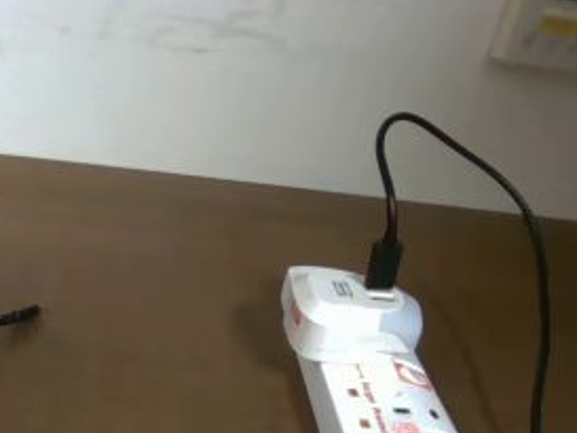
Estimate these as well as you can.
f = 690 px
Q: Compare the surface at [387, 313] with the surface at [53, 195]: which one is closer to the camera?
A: the surface at [387, 313]
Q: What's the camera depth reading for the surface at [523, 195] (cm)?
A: 71.4 cm
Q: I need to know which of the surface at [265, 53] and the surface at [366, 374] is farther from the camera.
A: the surface at [265, 53]
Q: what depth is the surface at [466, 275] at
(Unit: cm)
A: 57.8 cm
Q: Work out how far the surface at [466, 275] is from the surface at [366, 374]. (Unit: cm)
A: 23.0 cm
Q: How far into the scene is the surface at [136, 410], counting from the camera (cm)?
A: 34.2 cm
